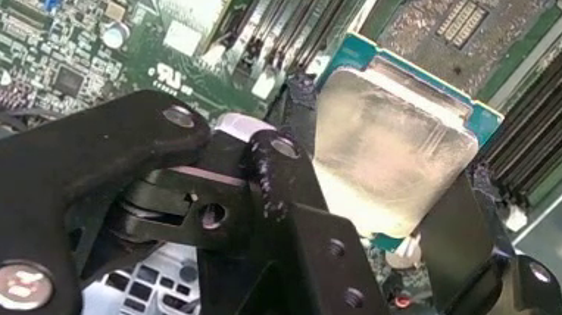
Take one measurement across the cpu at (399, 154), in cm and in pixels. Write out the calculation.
True size ≈ 4.1 cm
Endpoints: (315, 104), (449, 184)
Apparent size = sqrt((449 - 315)^2 + (184 - 104)^2) = 156 px
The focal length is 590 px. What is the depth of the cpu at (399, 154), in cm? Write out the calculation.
Depth = focal length * true size / apparent size = 590 * 4.1 / 156 = 15.5 cm
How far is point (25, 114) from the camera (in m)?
0.26
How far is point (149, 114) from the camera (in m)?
0.10
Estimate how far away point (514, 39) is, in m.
0.24
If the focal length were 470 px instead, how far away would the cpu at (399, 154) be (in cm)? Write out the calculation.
Depth = focal length * true size / apparent size = 470 * 4.1 / 156 = 12.4 cm
